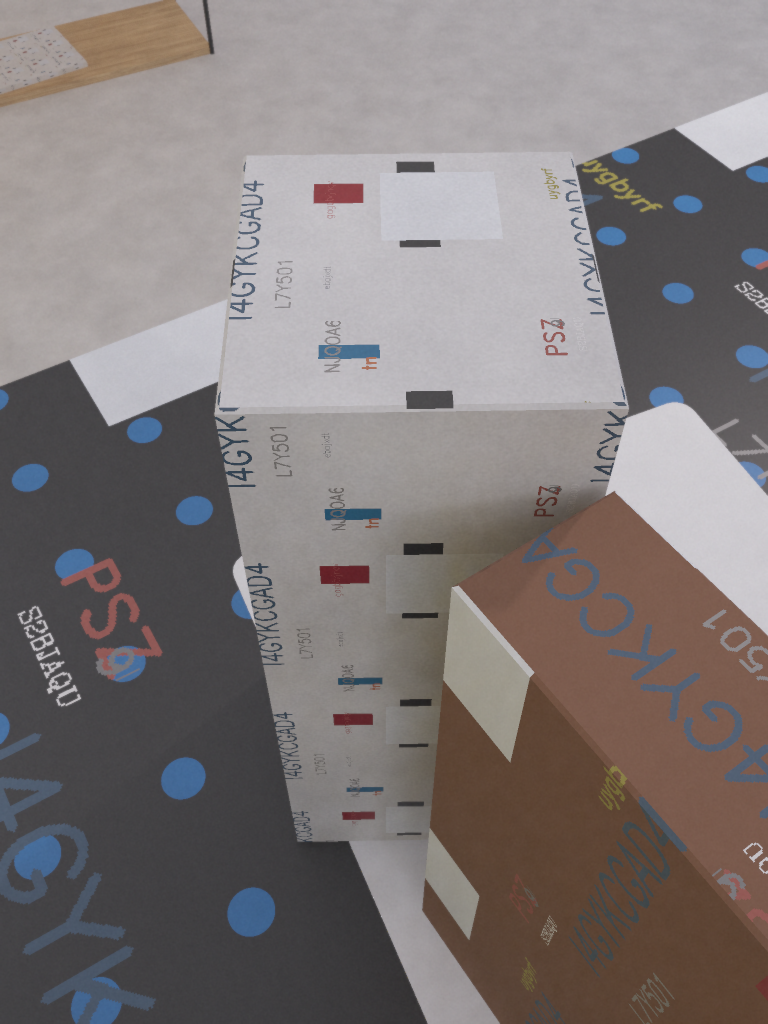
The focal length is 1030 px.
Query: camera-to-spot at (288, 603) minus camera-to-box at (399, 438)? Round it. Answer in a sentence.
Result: The spot at (288, 603) sits 4 cm further back.
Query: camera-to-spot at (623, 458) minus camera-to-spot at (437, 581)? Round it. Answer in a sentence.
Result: The spot at (623, 458) sits 21 cm further back.
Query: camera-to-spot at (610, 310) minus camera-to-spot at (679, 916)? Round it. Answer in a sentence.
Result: The spot at (610, 310) sits 32 cm further back.
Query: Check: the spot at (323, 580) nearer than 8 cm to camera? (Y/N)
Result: N
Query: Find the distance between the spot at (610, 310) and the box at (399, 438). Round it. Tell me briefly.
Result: Around 33 cm.
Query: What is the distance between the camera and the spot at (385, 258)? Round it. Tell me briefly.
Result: Roughly 19 cm.
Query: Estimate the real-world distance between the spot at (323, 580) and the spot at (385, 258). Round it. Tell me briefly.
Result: Around 6 cm.
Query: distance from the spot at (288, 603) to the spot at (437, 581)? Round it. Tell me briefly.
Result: About 3 cm apart.
